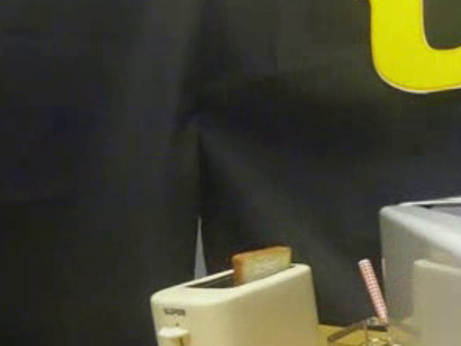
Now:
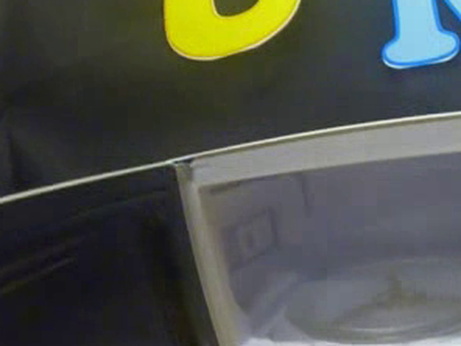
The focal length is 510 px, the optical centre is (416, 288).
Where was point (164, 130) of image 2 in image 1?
[363, 157]
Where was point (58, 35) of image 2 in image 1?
[253, 46]
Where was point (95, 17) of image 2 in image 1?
[295, 34]
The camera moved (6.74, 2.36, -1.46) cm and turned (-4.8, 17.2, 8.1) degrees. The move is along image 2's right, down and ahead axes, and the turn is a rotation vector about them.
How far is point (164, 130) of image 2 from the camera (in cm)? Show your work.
Same point in image 1: (363, 157)
Lens distortion: too large to triangulate
Estimated depth: about 74.8 cm
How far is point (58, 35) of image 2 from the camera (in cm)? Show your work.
Same point in image 1: (253, 46)
Lens distortion: too large to triangulate
Estimated depth: about 71.3 cm
